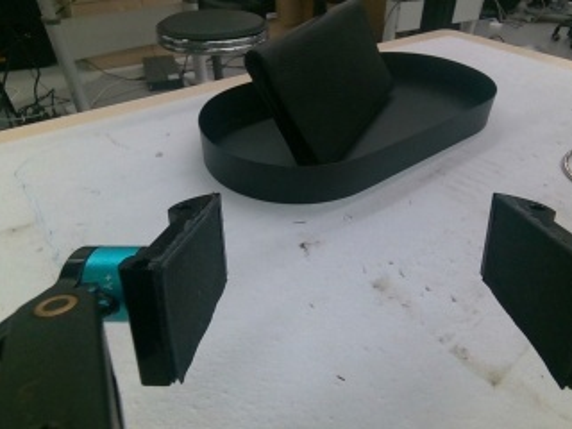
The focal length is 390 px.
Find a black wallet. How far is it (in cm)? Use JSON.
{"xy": [320, 75], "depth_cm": 29.5}
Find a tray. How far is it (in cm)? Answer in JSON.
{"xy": [437, 109], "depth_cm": 39.2}
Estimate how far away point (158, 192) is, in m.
0.27
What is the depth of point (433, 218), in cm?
25.5
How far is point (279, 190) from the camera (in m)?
0.26
